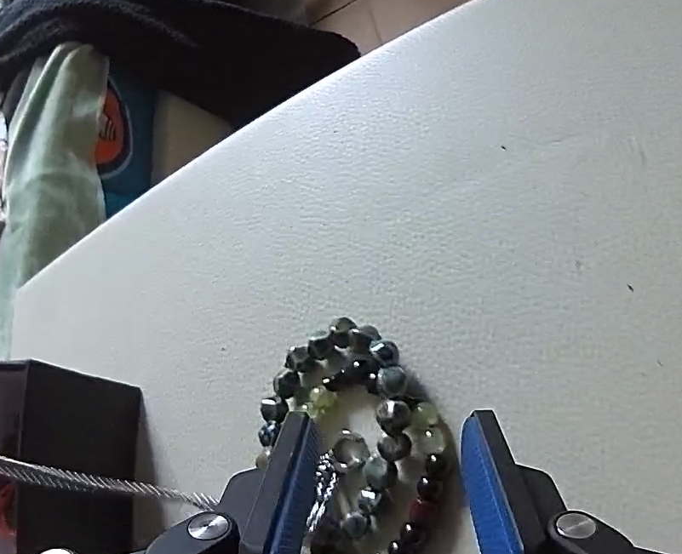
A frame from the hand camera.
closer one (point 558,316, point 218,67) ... Point 558,316.
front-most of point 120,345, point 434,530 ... Point 434,530.
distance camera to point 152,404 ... 21.3 centimetres.
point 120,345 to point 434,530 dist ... 17.1 centimetres.
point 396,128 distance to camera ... 18.9 centimetres.
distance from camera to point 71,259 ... 28.8 centimetres.
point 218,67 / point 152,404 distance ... 56.5 centimetres.
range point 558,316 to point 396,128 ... 9.3 centimetres.
